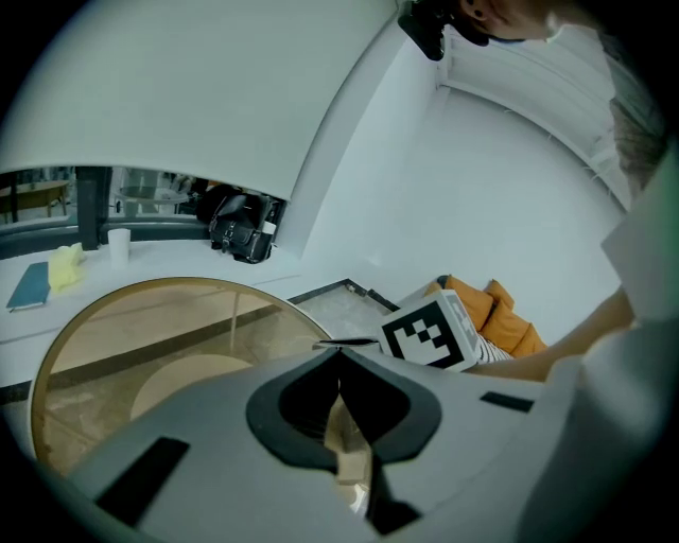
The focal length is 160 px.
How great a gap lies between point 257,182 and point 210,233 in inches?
12.00

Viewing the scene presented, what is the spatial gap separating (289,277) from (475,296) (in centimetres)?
153.9

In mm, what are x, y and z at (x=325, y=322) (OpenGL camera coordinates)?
(-96, -369, -1100)

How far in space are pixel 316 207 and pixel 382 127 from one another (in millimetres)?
678

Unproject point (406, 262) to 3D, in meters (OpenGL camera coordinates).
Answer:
(0.694, 0.087, -1.561)

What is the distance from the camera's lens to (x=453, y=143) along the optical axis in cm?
115.3

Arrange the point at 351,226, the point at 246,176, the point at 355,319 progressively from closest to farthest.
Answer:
the point at 246,176, the point at 351,226, the point at 355,319

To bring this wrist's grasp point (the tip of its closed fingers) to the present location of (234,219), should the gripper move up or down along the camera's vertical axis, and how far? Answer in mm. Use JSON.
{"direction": "up", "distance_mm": 272}

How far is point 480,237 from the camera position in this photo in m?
1.211

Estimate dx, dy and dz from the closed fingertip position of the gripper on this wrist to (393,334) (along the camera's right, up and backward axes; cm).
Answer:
(3.8, -0.1, -1.7)

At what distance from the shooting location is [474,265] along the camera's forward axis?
126.7 cm

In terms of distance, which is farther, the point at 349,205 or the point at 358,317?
the point at 358,317

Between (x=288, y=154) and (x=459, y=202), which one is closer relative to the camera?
(x=288, y=154)

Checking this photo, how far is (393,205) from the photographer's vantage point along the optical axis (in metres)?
1.530

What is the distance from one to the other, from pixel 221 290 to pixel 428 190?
1.762m

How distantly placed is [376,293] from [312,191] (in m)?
1.308

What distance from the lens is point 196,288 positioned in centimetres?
33.6

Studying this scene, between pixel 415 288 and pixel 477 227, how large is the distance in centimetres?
86.8

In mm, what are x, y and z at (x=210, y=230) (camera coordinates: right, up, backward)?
(-538, 170, -559)

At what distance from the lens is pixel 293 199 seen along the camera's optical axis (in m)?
0.854

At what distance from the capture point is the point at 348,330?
1128 mm

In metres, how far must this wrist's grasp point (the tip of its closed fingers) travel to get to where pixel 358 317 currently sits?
1.280

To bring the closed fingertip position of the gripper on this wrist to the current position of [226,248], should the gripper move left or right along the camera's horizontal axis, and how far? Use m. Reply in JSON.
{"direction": "left", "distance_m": 0.467}

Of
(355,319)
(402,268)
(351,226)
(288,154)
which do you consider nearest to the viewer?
(288,154)

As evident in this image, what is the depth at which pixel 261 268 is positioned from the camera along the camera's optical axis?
0.693 m

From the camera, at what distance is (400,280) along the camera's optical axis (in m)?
1.618
